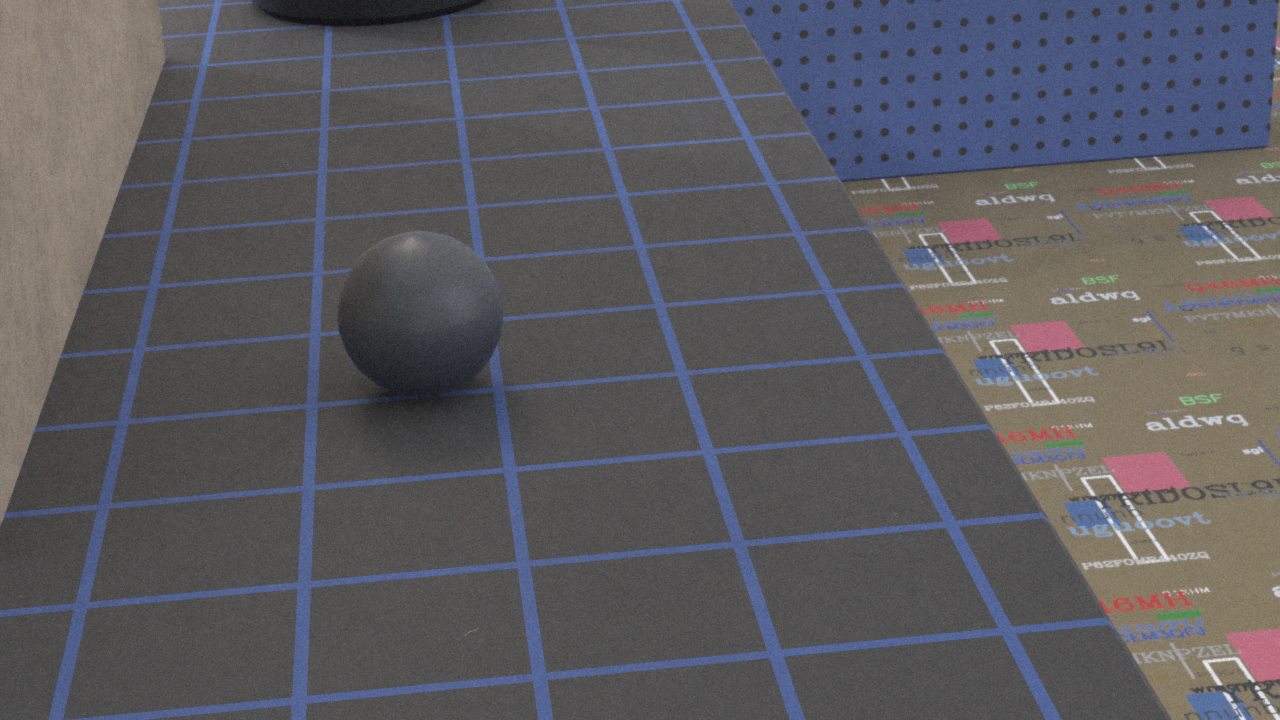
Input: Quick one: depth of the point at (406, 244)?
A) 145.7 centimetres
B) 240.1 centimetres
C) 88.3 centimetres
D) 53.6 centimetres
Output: D
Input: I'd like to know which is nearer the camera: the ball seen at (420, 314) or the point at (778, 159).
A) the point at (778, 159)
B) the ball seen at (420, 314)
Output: B
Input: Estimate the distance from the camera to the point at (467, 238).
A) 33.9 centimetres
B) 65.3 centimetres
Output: B
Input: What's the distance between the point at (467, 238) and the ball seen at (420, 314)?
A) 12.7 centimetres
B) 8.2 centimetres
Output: A
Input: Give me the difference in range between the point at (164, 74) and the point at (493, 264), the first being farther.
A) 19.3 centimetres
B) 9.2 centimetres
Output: A
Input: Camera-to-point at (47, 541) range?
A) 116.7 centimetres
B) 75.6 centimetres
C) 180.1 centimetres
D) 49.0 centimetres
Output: D
